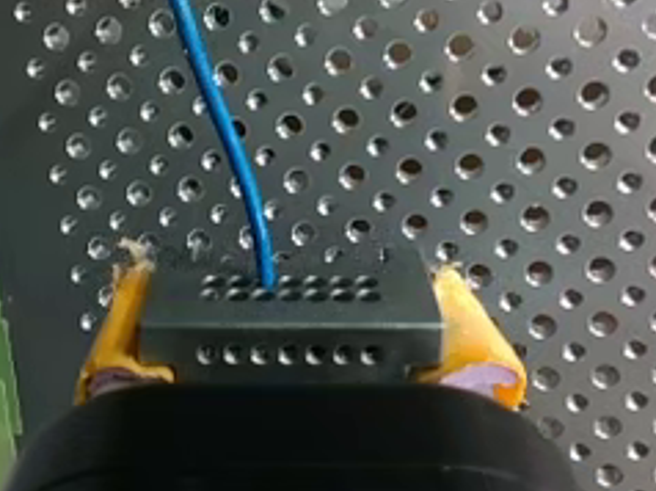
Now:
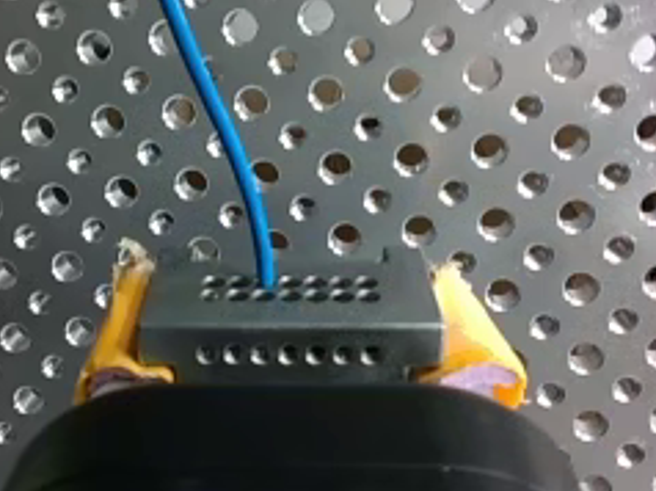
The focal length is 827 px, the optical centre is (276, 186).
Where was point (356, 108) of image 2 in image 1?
[484, 60]
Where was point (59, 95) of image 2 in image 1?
[243, 47]
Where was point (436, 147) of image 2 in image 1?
[549, 92]
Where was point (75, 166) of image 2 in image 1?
[253, 105]
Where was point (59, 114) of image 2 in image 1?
[243, 62]
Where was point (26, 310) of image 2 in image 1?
[208, 218]
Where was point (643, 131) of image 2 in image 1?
out of view
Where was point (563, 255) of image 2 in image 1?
[649, 180]
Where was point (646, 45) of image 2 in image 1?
out of view
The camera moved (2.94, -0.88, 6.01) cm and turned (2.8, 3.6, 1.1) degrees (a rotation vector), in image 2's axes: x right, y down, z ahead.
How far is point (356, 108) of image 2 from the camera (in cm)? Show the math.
Match in image 1: (484, 60)
Lens distortion: small
Corrected for the turn = (484, 60) rotated by (-2.8, -3.6, -1.1) degrees = (426, 99)
Disparity in x = 426 − 356 = 70 px
Pixels from centre = 426 − 276 = 150 px
Depth = (focal length × move right − pixels from centre × move ahead) / disparity = (827 × 2.94 − 150 × 6.01) / 70 = (2431.38 − 901.5) / 70 = 1529.88 / 70 = 21.9 cm
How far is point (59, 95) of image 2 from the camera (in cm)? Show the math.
Match in image 1: (243, 47)
Lens distortion: small
Corrected for the turn = (243, 47) rotated by (-2.8, -3.6, -1.1) degrees = (189, 89)
Disparity in x = 189 − 59 = 130 px
Pixels from centre = 189 − 276 = -87 px
Depth = (focal length × move right − pixels from centre × move ahead) / disparity = (827 × 2.94 − (-87) × 6.01) / 130 = (2431.38 − (-522.87)) / 130 = 2954.25 / 130 = 22.7 cm
